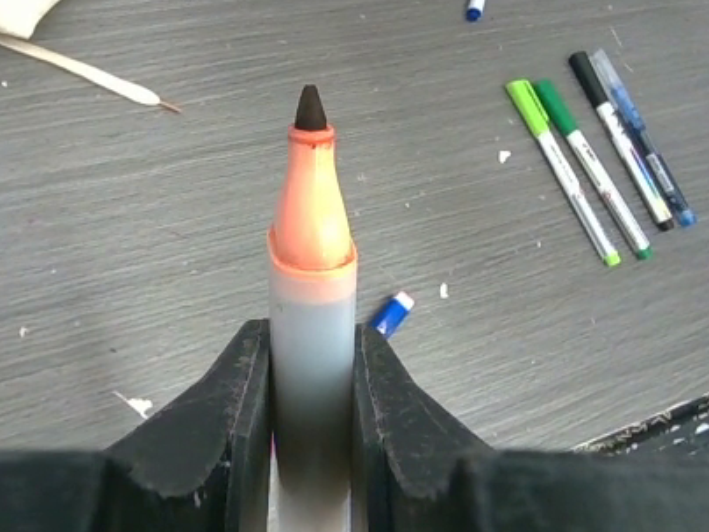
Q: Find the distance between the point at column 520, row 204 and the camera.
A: 45.9 cm
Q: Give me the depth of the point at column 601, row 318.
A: 46.0 cm
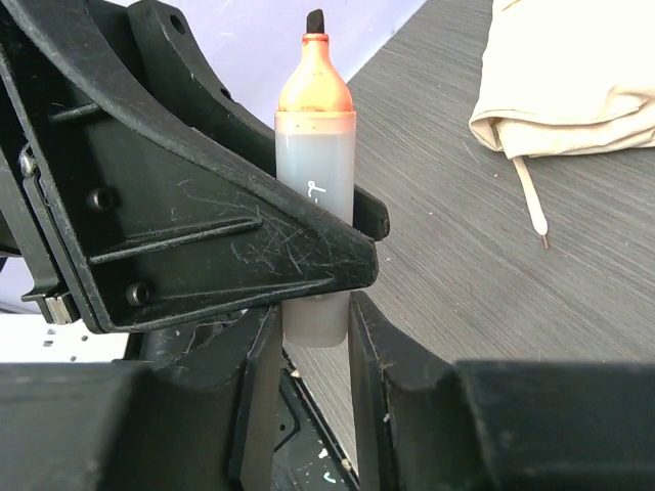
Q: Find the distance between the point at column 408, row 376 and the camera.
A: 7.0 cm
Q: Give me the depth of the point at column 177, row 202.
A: 11.4 cm
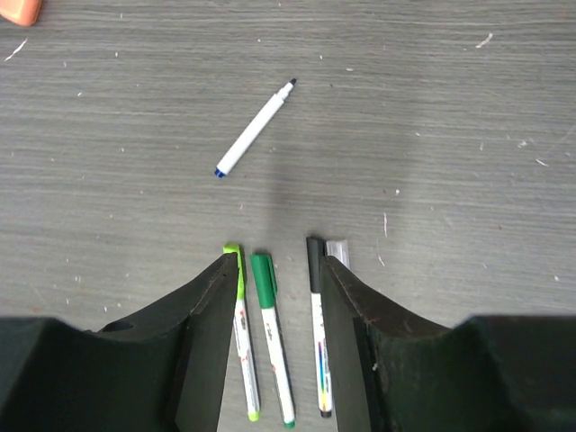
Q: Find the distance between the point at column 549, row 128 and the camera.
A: 23.2 cm
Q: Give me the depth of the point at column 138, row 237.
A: 27.9 cm
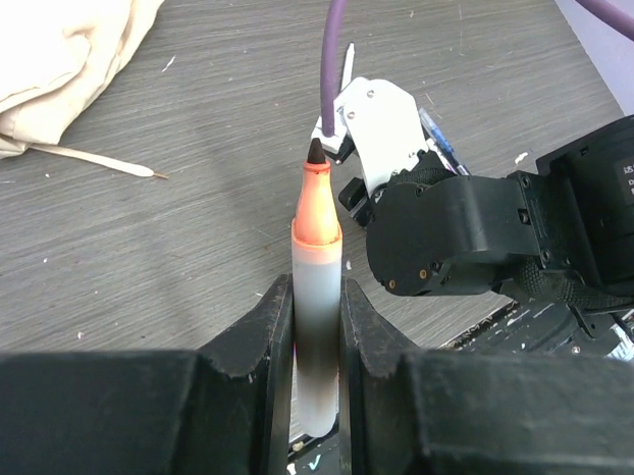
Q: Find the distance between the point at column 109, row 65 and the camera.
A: 34.9 cm
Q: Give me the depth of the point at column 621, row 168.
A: 17.3 cm
